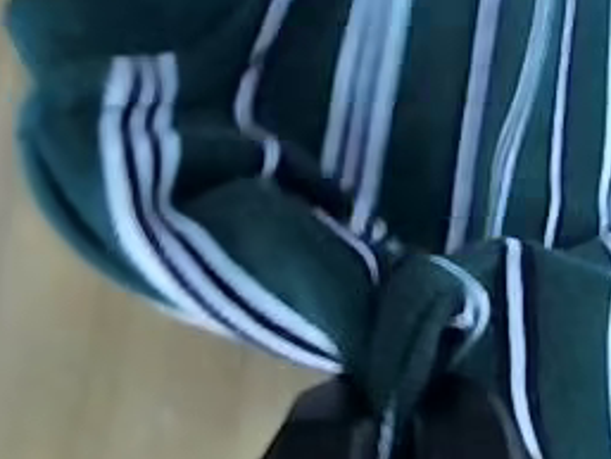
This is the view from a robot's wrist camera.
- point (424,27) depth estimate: 0.165m
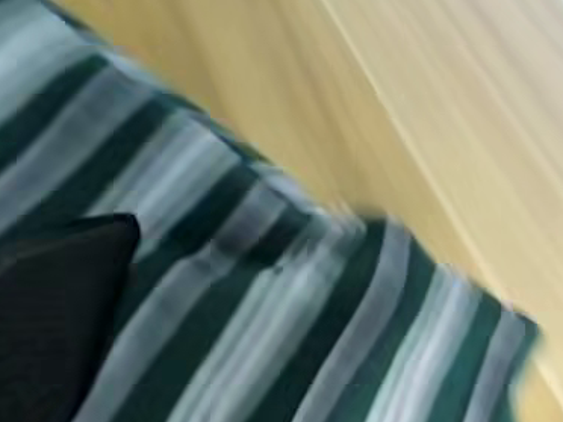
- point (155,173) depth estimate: 0.147m
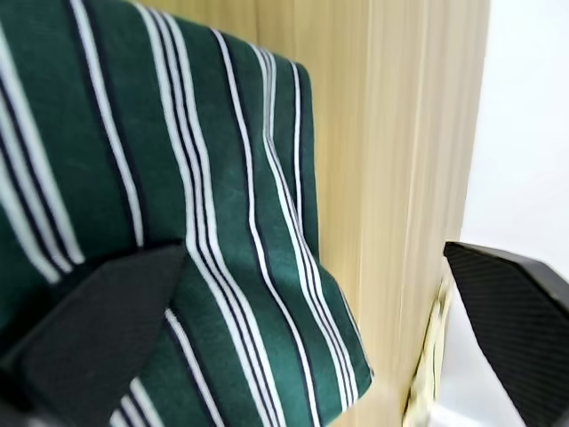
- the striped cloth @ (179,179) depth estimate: 0.086m
